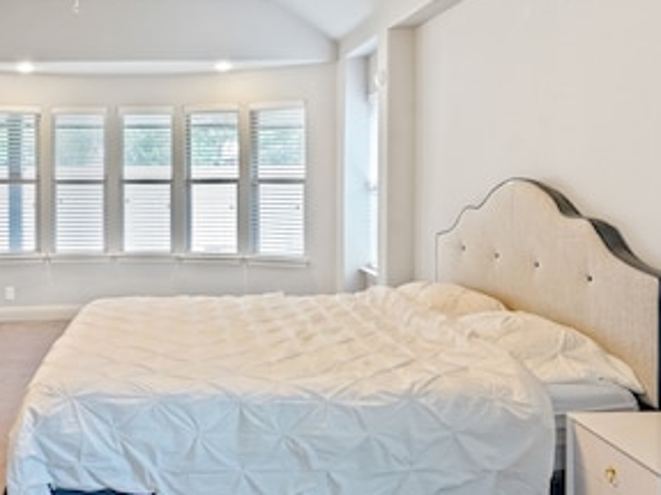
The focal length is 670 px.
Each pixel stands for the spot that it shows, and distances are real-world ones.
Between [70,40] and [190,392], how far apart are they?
420cm

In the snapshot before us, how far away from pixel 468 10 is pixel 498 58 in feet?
1.57

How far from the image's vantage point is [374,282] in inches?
230

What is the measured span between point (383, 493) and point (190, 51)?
14.1ft

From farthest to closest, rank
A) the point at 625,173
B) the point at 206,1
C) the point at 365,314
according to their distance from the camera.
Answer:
the point at 206,1, the point at 365,314, the point at 625,173

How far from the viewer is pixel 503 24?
147 inches

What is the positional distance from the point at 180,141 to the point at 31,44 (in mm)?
1658

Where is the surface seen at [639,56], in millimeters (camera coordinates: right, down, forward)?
(1109, -729, 2801)

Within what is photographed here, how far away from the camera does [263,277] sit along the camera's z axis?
6417 mm

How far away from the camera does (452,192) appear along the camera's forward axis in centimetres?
441

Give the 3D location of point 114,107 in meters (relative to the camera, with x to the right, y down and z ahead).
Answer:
(-2.08, -1.36, 6.14)

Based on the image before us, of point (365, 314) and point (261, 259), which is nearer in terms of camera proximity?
point (365, 314)

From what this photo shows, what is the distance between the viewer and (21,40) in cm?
533

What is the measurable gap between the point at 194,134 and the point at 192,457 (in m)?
4.42

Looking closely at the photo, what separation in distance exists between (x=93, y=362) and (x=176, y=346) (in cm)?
45

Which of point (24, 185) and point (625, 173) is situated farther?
point (24, 185)

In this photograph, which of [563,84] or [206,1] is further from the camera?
[206,1]

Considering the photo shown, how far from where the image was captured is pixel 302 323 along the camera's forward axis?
11.7 feet

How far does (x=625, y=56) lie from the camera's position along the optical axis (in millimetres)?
2873

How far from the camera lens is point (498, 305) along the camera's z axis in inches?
140

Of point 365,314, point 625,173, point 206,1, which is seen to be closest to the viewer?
point 625,173

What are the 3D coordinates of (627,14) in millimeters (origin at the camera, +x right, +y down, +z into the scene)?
(1093, -903, 2842)

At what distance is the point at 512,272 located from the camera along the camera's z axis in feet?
11.9
